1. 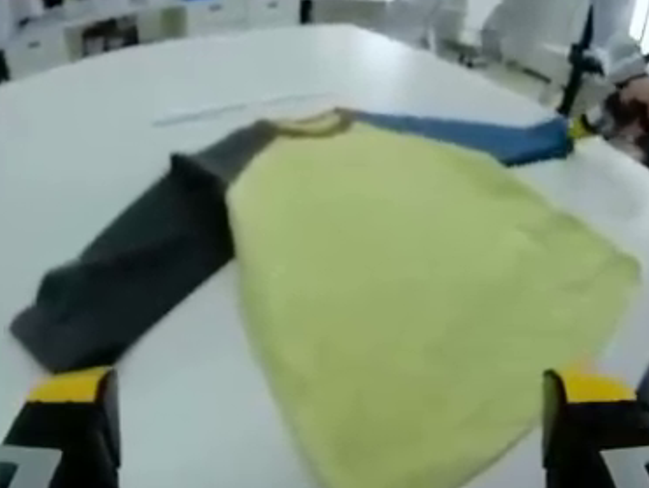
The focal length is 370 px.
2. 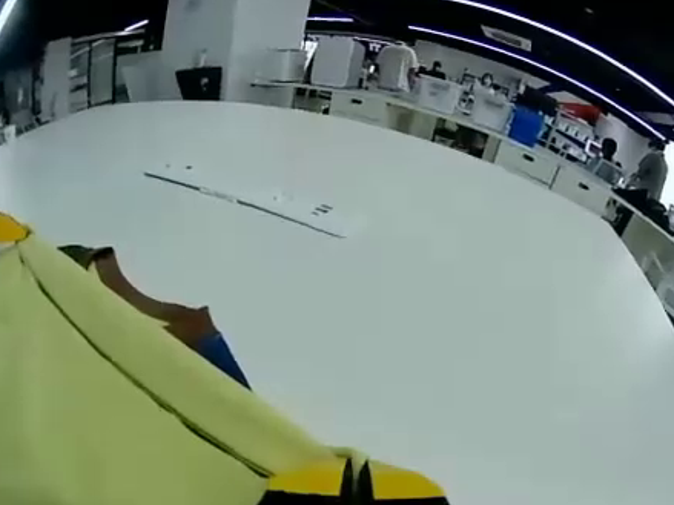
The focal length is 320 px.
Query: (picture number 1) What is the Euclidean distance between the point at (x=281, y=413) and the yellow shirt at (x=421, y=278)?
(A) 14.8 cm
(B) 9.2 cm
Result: A
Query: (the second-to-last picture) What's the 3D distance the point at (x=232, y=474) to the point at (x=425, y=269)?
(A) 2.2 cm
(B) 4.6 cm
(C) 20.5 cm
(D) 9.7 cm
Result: C
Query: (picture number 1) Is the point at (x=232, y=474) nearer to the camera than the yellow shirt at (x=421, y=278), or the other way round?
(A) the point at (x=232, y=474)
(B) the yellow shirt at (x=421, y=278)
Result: A
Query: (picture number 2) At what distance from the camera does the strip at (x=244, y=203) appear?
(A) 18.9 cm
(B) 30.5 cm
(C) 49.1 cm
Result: B
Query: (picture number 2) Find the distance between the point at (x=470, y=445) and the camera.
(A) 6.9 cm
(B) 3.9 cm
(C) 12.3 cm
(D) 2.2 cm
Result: C
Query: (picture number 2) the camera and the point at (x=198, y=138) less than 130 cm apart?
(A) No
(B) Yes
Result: B
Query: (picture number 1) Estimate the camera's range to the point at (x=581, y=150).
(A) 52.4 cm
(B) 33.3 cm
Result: A
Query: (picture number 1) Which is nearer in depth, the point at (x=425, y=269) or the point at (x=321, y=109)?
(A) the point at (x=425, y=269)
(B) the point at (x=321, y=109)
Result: A
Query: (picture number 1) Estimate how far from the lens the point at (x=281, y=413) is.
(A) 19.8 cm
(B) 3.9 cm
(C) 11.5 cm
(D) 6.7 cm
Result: A
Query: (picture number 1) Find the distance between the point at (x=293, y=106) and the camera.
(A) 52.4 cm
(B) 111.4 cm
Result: A
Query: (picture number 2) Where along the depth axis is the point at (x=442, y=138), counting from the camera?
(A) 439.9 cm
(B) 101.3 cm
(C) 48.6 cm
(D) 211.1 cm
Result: A
